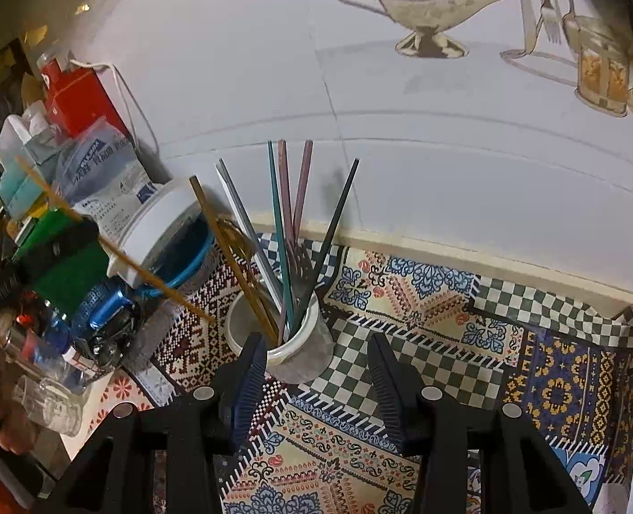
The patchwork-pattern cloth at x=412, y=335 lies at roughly 28 cm from the camera.
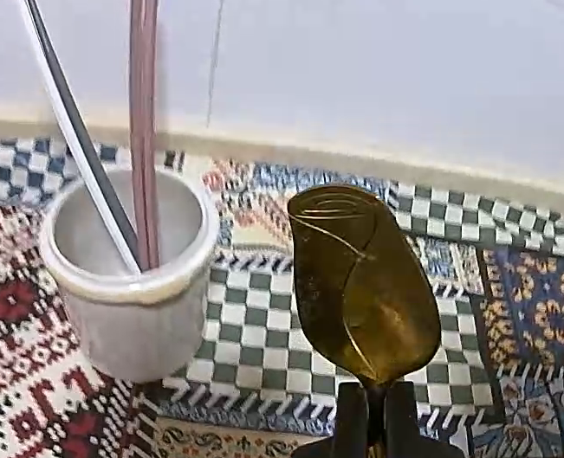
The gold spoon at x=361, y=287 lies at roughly 12 cm from the camera.
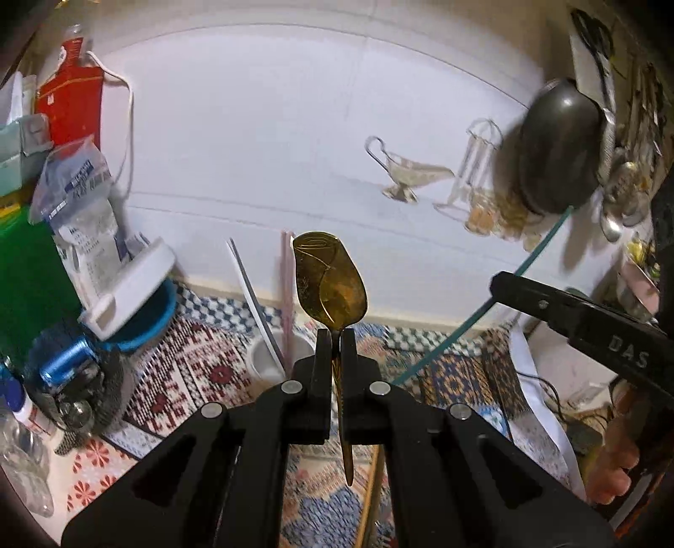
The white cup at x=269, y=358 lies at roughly 31 cm from the camera.
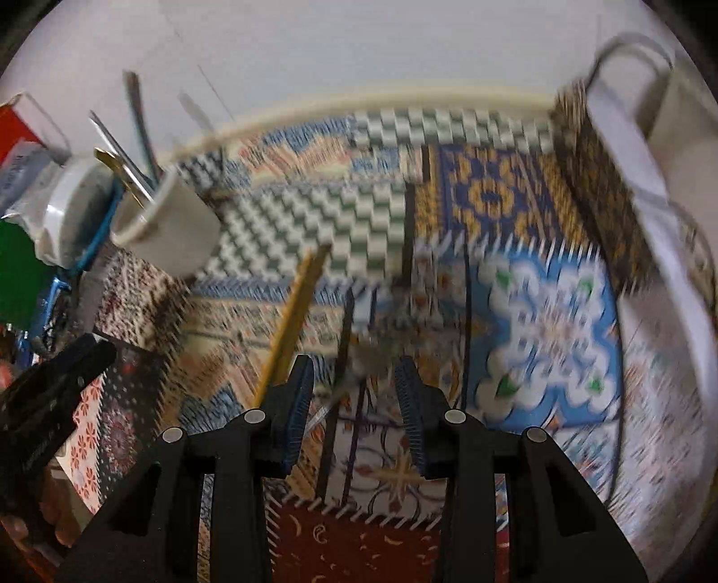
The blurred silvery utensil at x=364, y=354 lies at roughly 19 cm from the camera.
